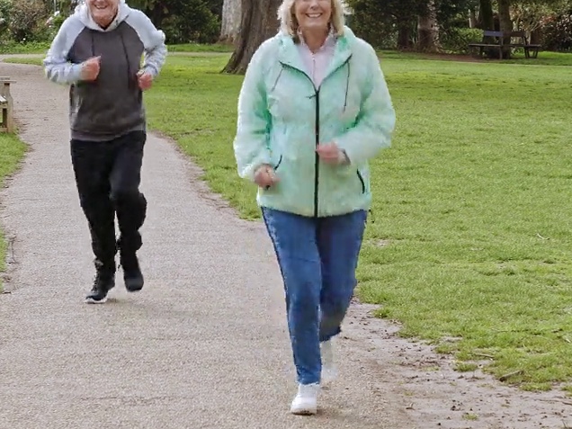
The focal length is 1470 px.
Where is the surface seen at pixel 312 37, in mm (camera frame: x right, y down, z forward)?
(109, -733, 6073)

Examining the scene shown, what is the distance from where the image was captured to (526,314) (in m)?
8.44

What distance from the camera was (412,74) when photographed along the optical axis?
37.2 meters

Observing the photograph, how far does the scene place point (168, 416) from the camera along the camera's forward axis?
19.9 feet

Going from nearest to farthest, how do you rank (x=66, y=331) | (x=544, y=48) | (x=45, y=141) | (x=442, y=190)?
(x=66, y=331)
(x=442, y=190)
(x=45, y=141)
(x=544, y=48)

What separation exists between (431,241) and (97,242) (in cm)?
336

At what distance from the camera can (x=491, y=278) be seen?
9549mm

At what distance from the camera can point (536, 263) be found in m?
10.2

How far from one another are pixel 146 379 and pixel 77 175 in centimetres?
217

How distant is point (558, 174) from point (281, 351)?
8750mm

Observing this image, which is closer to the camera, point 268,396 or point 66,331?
point 268,396

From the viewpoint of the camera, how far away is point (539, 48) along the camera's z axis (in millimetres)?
50028

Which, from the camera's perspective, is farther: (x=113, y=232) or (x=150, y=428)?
(x=113, y=232)

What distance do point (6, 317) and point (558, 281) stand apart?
11.6 feet

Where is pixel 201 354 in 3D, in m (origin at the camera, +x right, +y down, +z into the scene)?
(-0.41, 0.69, 7.24)

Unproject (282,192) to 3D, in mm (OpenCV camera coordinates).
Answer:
(-13, -89, 6058)

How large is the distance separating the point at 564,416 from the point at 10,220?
685cm

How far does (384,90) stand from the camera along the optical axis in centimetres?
617

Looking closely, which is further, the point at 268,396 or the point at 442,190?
the point at 442,190

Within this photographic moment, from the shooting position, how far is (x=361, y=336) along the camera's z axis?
26.1ft

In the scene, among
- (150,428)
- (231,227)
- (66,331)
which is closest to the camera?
(150,428)

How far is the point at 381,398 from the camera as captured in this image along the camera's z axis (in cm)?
652

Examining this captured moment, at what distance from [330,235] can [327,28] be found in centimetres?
86
